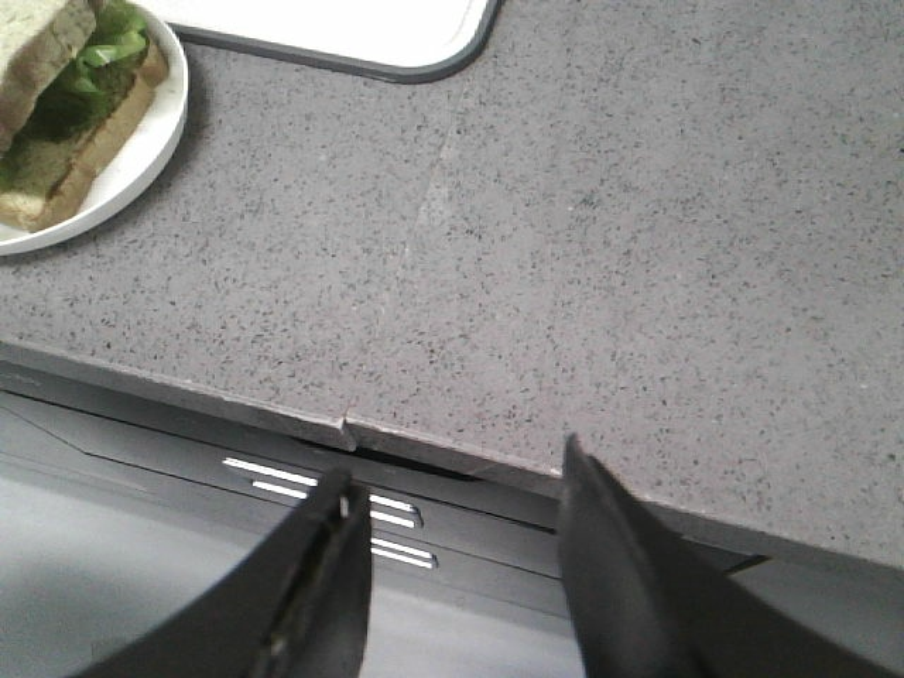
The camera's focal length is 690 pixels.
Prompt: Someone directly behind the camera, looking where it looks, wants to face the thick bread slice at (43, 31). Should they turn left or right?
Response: left

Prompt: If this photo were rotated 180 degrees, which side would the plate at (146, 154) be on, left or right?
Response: right

